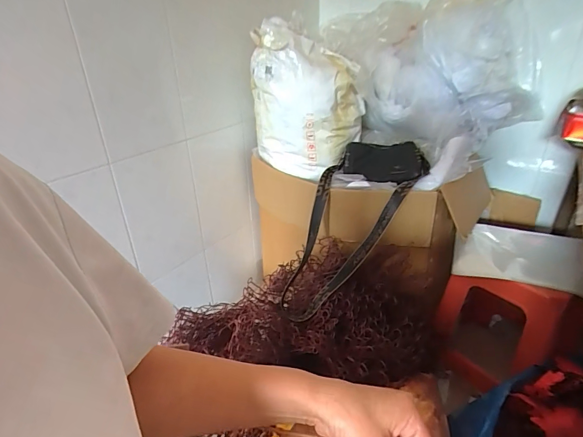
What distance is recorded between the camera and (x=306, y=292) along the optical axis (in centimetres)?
118.0

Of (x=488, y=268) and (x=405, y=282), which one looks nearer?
(x=488, y=268)

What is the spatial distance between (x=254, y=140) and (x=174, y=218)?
39.0 cm

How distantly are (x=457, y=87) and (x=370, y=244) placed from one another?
0.551 metres

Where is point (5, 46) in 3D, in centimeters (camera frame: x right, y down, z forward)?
(-56.7, -34.1, 71.9)

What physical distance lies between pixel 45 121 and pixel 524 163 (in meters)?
1.716

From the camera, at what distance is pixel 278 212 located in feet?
4.372

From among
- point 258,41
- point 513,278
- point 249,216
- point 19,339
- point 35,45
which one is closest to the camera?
point 19,339

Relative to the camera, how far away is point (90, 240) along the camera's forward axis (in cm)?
25.9

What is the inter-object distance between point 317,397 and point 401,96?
38.48 inches

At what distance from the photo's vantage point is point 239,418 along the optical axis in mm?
337

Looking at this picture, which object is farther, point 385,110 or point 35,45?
point 385,110

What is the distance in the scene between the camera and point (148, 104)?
1.009 meters

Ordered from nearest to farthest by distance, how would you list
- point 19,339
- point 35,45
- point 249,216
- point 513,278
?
1. point 19,339
2. point 35,45
3. point 513,278
4. point 249,216

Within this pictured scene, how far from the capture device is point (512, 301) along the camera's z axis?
95.2 centimetres

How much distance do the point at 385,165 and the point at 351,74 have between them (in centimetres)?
28.7

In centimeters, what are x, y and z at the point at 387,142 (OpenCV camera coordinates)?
(31.4, -25.0, 119.5)

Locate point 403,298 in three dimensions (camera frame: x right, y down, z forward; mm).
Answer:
(336, 242, 1096)

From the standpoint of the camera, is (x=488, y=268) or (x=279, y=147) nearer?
(x=488, y=268)

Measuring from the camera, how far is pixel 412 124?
1108mm

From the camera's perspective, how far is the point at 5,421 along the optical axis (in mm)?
166

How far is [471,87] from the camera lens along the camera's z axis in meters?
1.074

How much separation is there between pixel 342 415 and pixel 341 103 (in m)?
0.895
